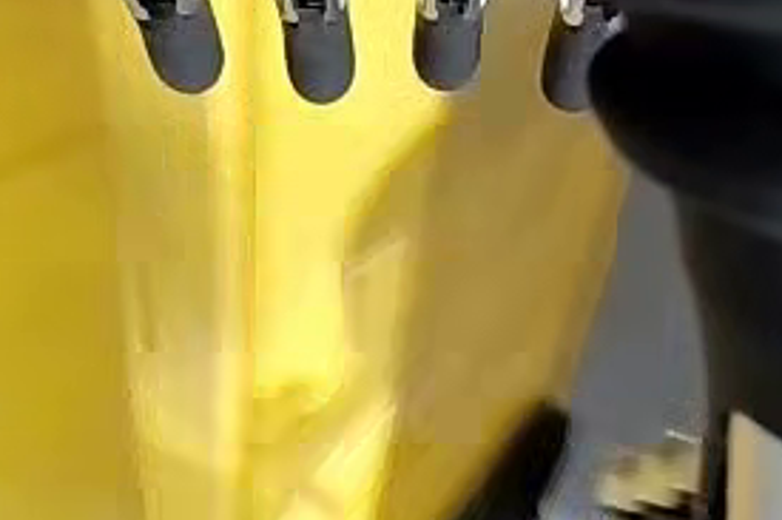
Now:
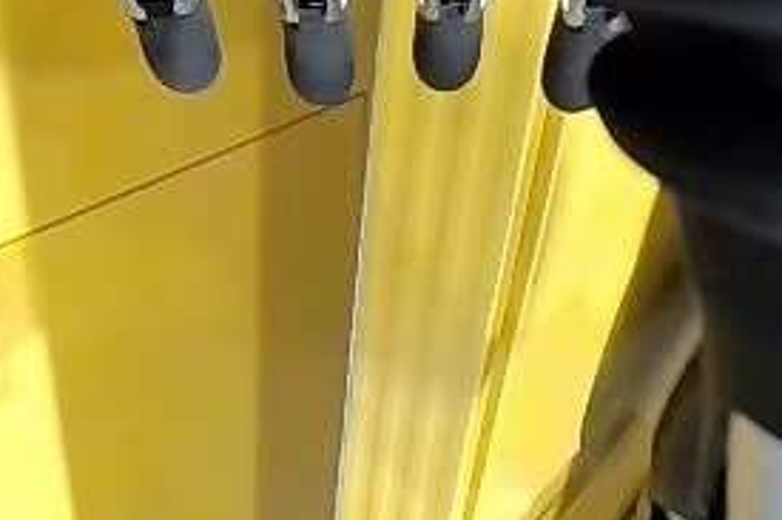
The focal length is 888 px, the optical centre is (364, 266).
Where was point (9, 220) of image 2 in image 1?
out of view
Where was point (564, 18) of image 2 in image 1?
on the gripper
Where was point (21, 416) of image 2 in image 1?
out of view
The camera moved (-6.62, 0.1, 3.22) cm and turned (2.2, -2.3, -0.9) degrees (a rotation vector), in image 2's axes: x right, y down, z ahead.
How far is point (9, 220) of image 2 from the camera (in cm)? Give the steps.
In image 1: out of view, so can't triangulate
Depth ~ 50.3 cm
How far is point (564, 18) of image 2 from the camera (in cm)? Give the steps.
In image 1: it moves with the camera, so can't triangulate
Depth ~ 15.1 cm
